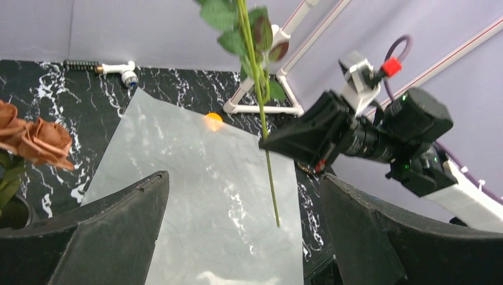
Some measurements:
finger-to-vase gap = 28.8 centimetres
the stem at (252, 60) ahead of fingertips along the gripper's pointing direction = 18.4 centimetres
gripper lateral delta to the stem at (252, 60) = 0.9 centimetres to the right
gripper advance to level with the peach rose at (46, 139) = 6.7 centimetres
the peach rose at (46, 139) left or right of hand = left
